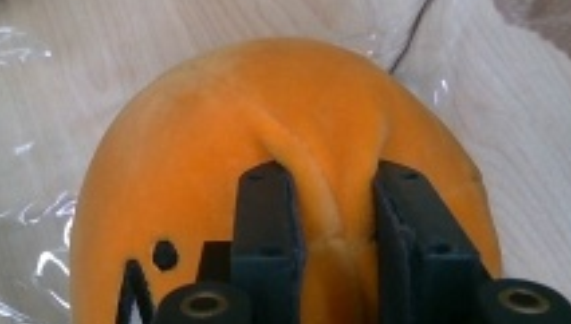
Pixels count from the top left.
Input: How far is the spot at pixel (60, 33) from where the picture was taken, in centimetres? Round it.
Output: Approximately 28 centimetres
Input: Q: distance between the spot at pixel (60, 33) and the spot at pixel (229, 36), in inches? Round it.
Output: Approximately 3 inches
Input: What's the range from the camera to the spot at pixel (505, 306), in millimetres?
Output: Approximately 70 millimetres
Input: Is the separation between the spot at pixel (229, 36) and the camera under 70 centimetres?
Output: Yes
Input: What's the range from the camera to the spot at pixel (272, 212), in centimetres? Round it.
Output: Approximately 9 centimetres
